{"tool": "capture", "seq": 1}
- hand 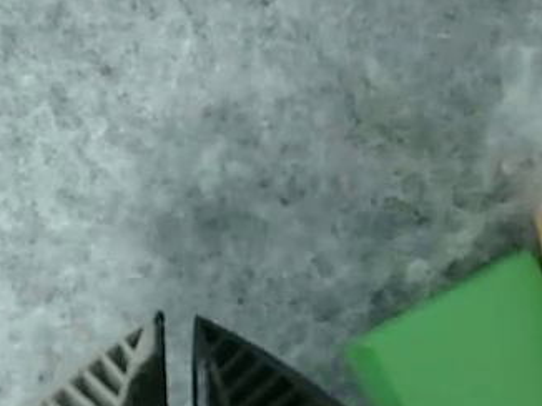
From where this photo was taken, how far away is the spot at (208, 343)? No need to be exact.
roughly 11 cm
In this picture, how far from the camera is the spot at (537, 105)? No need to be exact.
roughly 12 cm
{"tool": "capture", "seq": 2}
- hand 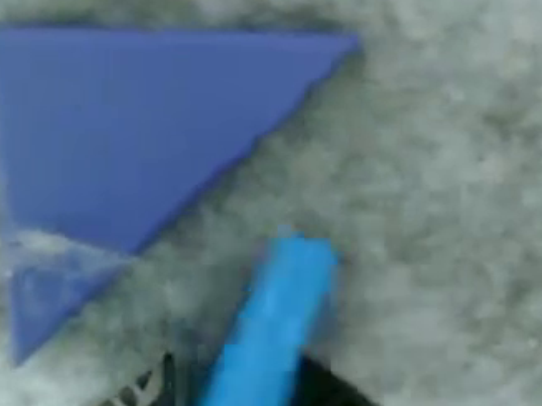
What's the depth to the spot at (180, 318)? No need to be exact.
roughly 11 cm
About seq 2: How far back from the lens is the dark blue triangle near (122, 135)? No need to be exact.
roughly 9 cm
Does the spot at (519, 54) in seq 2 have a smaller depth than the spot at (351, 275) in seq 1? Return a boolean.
true
